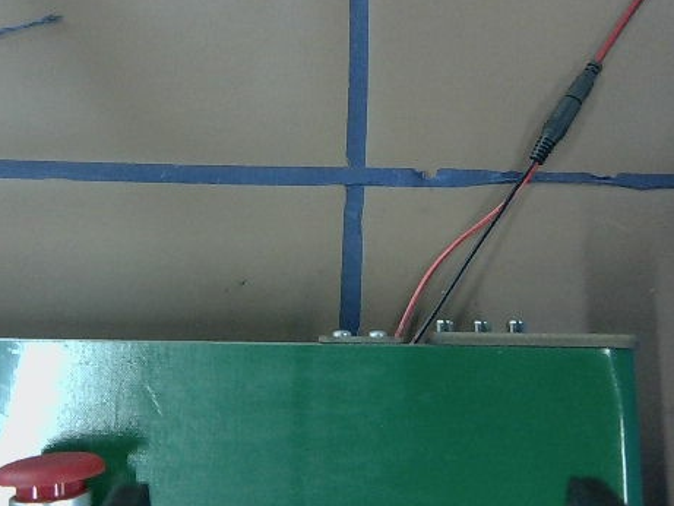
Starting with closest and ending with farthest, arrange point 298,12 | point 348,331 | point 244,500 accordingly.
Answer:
point 244,500
point 348,331
point 298,12

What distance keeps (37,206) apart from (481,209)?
0.231 m

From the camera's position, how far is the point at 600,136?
354mm

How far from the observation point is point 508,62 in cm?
36.1

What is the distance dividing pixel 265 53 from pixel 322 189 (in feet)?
0.266

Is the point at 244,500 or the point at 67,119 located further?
the point at 67,119

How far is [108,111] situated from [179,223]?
7.3 cm

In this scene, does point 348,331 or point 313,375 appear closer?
point 313,375

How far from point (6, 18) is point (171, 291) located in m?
0.181

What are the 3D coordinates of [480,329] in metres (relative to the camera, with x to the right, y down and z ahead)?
(0.070, 0.038, 0.338)

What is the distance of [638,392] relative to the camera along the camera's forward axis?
0.335 meters

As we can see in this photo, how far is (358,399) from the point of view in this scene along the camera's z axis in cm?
27.0

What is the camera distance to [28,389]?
0.891 feet

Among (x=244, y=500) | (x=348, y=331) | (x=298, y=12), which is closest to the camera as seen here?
(x=244, y=500)

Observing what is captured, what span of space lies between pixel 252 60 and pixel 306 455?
8.20 inches

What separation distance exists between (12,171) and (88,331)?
96mm

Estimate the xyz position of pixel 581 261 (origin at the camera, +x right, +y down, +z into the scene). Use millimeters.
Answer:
(121, 4, 345)

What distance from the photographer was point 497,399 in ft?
0.884

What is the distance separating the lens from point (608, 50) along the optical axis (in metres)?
0.361

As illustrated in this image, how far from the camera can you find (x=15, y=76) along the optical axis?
0.362 metres

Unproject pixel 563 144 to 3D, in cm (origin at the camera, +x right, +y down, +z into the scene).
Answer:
(11.6, -5.6, 35.4)

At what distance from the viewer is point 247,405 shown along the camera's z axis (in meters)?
0.270

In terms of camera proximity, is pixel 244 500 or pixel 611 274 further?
pixel 611 274
